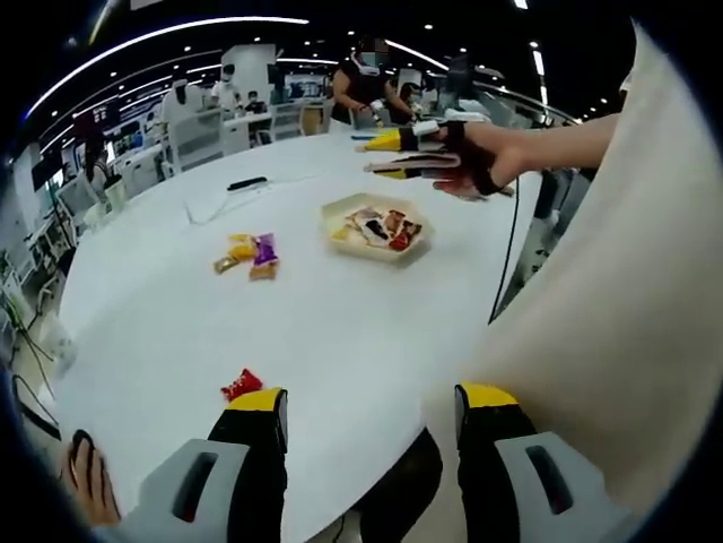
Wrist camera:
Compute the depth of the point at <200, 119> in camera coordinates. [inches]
47.9 in
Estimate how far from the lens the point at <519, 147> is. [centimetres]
21.5 cm
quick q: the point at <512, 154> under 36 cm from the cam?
yes
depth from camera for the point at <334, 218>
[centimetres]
46.5 cm
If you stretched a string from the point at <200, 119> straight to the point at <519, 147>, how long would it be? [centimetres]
207.0 cm
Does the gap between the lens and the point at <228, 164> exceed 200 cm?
no
